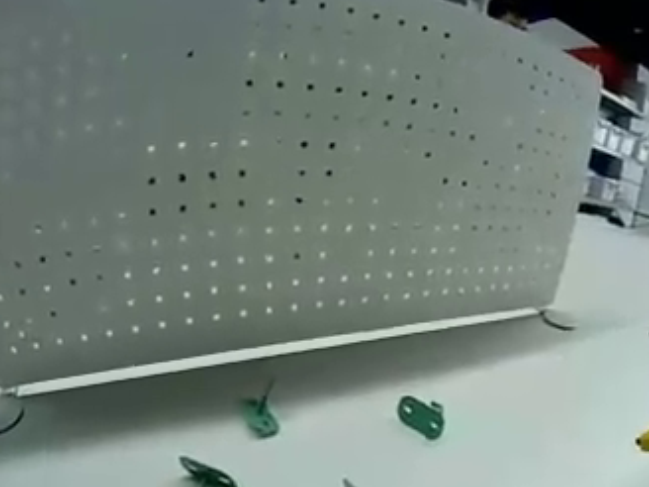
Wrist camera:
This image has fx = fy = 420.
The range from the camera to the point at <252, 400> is 329 mm.
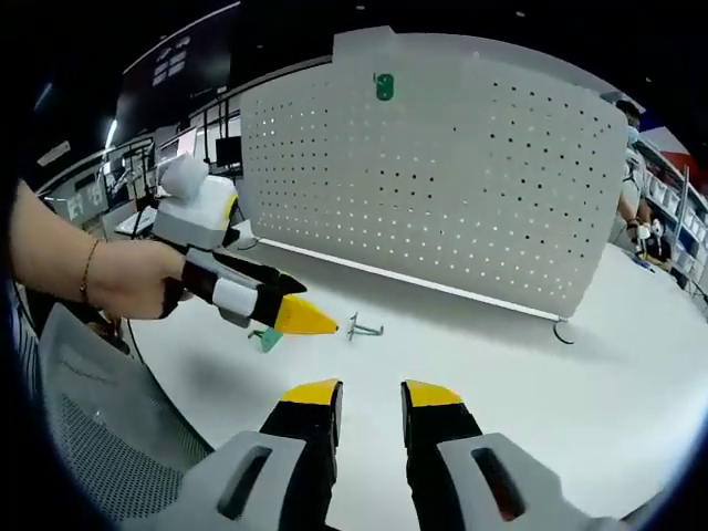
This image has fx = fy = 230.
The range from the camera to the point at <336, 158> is 349 mm.
